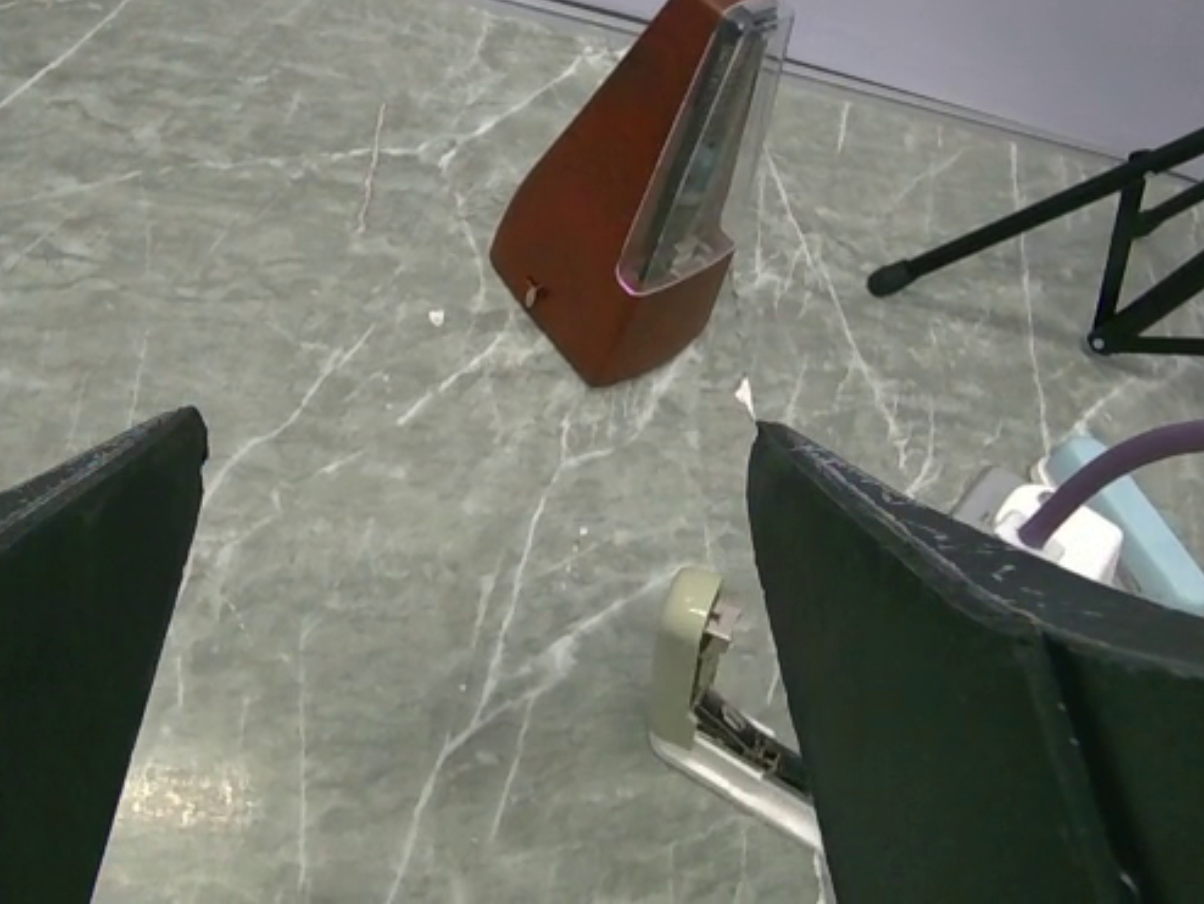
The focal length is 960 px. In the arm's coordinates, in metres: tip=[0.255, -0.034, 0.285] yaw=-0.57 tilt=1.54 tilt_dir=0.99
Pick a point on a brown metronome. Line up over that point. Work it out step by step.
Brown metronome: at (615, 247)
Going straight down, the gripper lands at: (288, 795)
Error right in the image ≈ 0.110 m
Error up in the image ≈ 0.231 m
Image right, in the arm's axes = (cos(yaw), sin(yaw)) = (cos(-0.57), sin(-0.57)) = (0.842, -0.540)
Image up, in the arm's axes = (-sin(yaw), cos(yaw)) = (0.540, 0.842)
Move = error right × image right + error up × image up = 0.110 × (0.842, -0.540) + 0.231 × (0.540, 0.842) = (0.217, 0.135) m
Target = tip + move = (0.255, -0.034) + (0.217, 0.135) = (0.472, 0.101) m
Distance to move = √(0.217² + 0.135²) = 0.256 m
Lined up already (within 0.02 m)? 0.256 ≥ 0.02, so no
